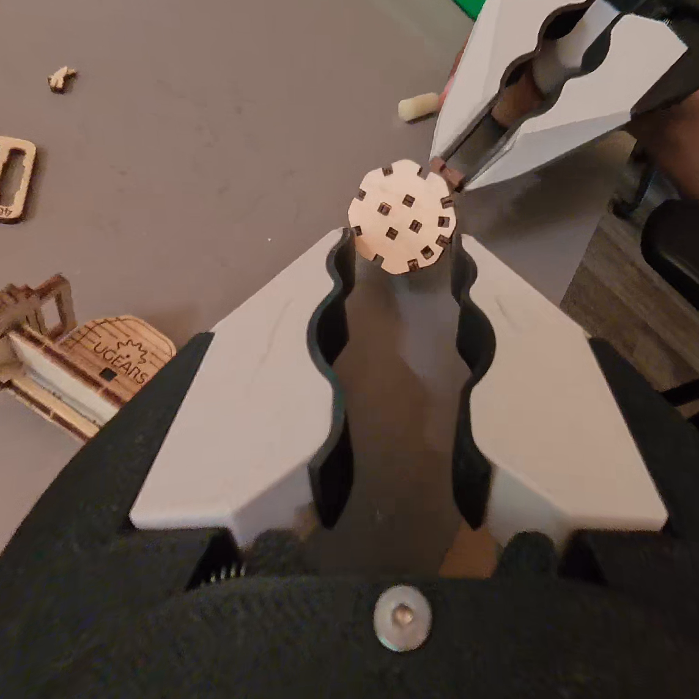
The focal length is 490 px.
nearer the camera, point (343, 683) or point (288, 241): Point (343, 683)
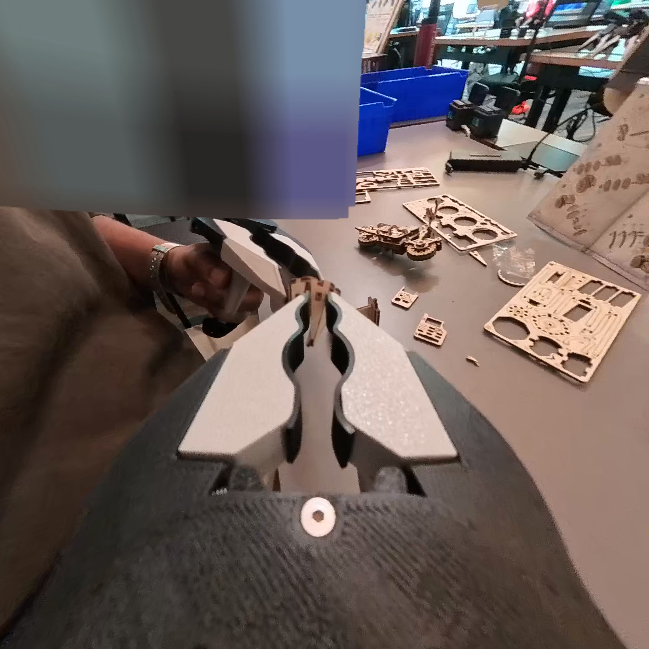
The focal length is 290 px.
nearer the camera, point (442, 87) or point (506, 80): Point (442, 87)
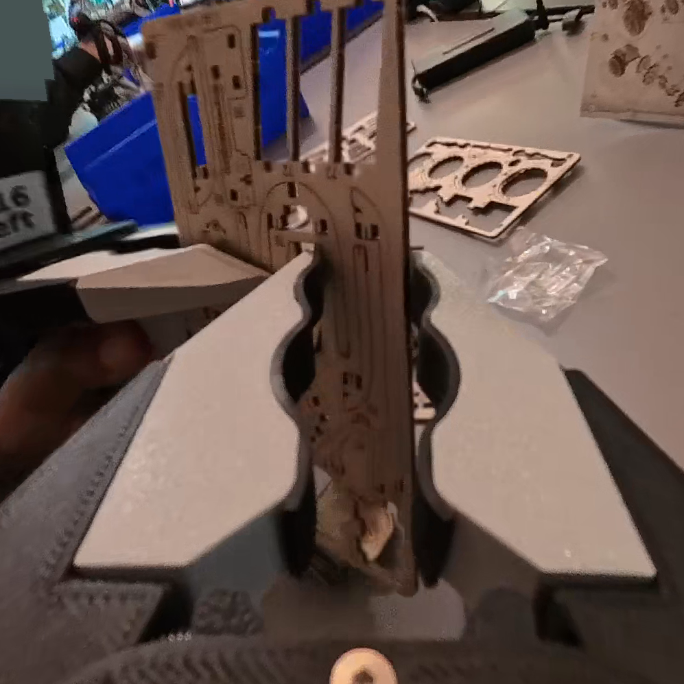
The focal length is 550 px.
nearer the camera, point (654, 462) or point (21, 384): Point (654, 462)
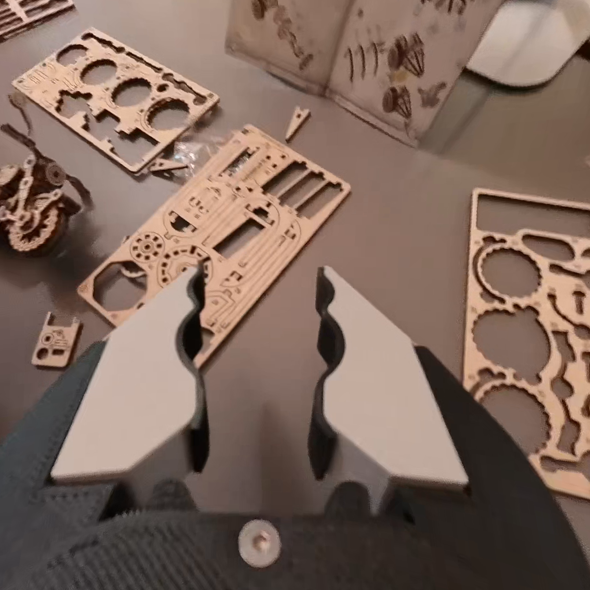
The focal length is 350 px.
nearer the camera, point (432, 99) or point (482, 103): Point (432, 99)
